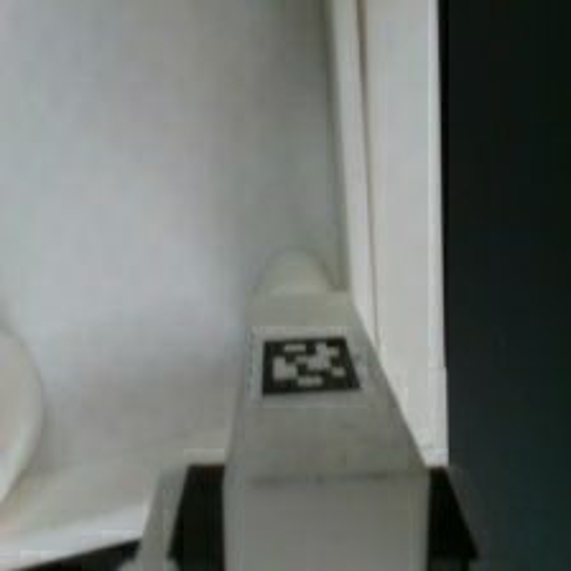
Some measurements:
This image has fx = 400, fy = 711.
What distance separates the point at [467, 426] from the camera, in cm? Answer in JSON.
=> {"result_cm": 16.0}
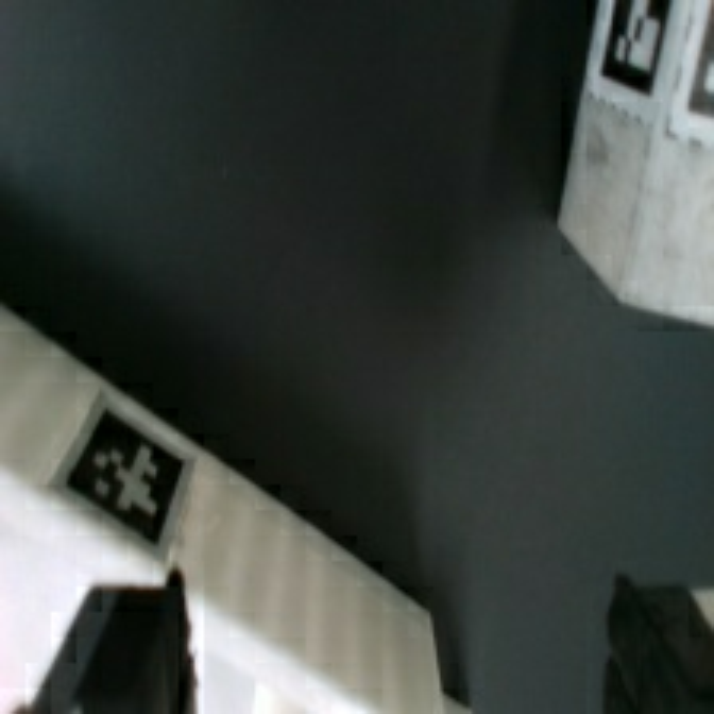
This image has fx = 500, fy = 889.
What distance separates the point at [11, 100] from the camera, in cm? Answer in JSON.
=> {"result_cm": 11.2}
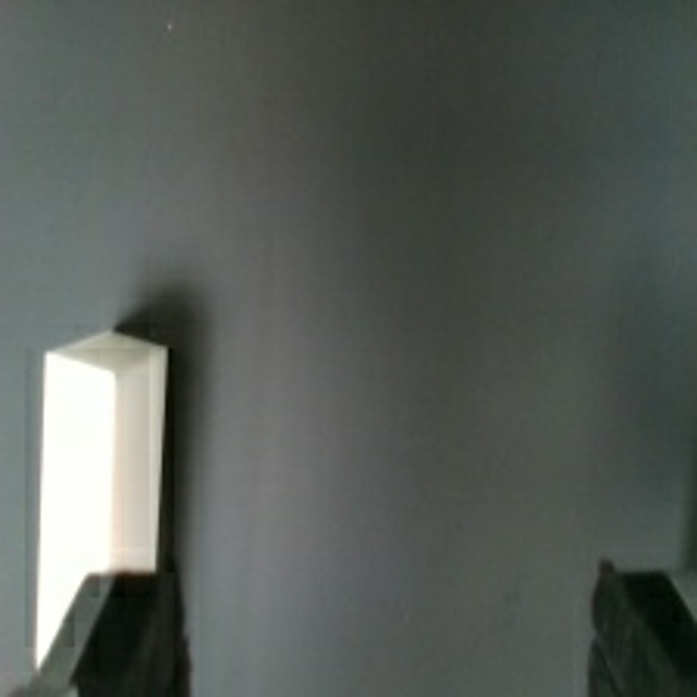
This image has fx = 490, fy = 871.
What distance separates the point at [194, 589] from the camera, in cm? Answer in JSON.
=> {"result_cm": 17.1}
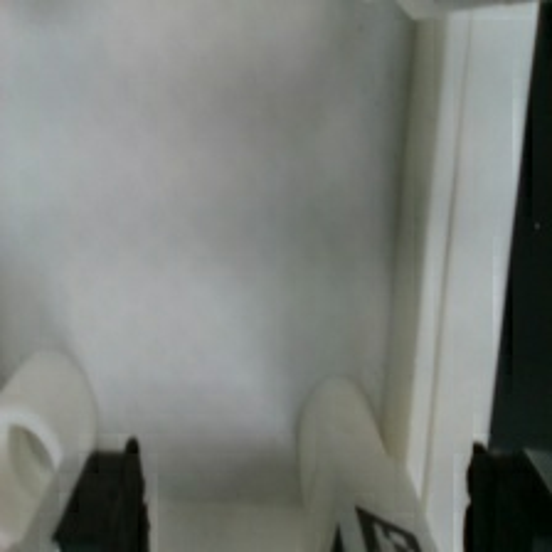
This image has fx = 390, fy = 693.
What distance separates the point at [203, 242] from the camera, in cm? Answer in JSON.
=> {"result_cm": 14.7}
